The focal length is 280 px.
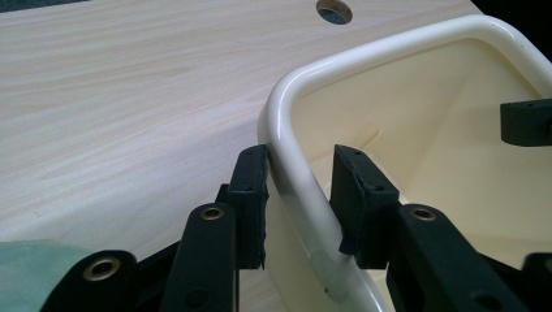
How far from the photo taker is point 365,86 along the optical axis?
16.6 cm

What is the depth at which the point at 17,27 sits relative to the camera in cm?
26.1

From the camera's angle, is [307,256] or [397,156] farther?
[397,156]

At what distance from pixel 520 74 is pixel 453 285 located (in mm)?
162

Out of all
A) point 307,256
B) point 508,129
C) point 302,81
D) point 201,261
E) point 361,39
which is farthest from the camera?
point 361,39

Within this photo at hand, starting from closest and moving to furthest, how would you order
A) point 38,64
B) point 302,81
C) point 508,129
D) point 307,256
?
point 307,256 → point 302,81 → point 508,129 → point 38,64

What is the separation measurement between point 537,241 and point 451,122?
9.0cm

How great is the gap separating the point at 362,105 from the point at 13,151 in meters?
0.262

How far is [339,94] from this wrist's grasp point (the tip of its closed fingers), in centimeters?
7.3

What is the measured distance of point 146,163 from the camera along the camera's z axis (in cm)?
23.3

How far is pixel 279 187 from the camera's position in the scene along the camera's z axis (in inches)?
3.97

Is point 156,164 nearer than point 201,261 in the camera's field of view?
No

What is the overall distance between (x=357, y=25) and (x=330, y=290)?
0.359 metres

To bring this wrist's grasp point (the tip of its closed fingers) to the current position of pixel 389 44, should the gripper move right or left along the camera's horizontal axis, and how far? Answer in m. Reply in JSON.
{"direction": "right", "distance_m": 0.044}

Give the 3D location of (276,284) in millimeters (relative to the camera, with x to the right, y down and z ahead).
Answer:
(0, 95, 210)

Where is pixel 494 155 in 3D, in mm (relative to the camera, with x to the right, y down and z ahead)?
(141, -1, 182)

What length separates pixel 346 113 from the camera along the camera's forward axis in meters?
0.186

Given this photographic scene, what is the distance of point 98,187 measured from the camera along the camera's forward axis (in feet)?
0.714

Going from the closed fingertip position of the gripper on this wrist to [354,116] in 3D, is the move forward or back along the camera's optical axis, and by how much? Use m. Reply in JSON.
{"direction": "forward", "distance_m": 0.079}

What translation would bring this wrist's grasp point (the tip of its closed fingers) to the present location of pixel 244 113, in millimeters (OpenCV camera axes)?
(-40, -48, 159)

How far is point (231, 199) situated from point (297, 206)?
26 mm

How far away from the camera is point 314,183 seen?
0.093 meters

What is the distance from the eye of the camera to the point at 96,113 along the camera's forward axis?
24.2 cm

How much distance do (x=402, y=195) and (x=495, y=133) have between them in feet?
0.319

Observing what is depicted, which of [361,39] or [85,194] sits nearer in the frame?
[85,194]

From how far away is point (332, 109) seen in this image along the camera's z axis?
17.7 cm

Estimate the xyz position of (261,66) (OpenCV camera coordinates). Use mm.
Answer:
(-16, -95, 301)
